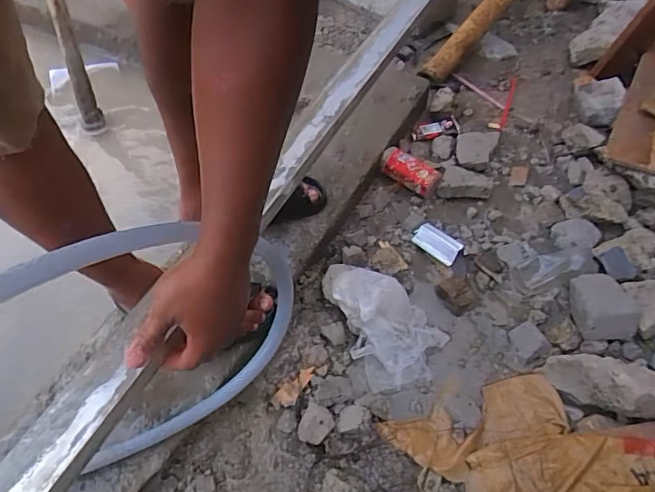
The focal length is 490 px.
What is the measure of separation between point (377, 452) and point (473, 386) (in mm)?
186

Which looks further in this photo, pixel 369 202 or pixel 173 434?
pixel 369 202

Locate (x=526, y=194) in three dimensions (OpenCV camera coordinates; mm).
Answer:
(415, -107, 998)

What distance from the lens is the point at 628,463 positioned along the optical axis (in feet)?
2.07

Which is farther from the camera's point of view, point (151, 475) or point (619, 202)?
point (619, 202)

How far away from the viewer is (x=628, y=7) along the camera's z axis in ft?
4.55

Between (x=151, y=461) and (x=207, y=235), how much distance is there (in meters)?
0.37

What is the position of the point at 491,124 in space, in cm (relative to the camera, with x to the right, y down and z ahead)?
(39.8, -29.2, 116.1)

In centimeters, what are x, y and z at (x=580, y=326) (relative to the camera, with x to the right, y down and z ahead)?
(41.4, 13.2, 77.9)

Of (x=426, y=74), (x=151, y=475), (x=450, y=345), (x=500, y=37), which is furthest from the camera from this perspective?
(x=500, y=37)

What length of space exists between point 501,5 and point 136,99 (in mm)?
1031

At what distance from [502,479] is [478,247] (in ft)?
1.34

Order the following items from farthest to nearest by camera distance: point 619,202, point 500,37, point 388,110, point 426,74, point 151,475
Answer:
1. point 500,37
2. point 426,74
3. point 388,110
4. point 619,202
5. point 151,475

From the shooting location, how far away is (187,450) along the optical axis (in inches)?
25.58

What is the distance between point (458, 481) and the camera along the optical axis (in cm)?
65.9

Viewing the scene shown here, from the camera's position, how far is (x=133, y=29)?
127.1cm

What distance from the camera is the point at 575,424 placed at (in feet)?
2.30

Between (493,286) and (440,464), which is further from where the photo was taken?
(493,286)

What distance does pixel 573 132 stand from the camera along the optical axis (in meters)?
1.10

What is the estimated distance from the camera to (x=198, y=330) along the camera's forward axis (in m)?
0.44

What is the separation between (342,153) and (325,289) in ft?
1.05

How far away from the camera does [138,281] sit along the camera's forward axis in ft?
2.03

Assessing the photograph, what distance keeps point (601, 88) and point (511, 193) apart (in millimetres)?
393
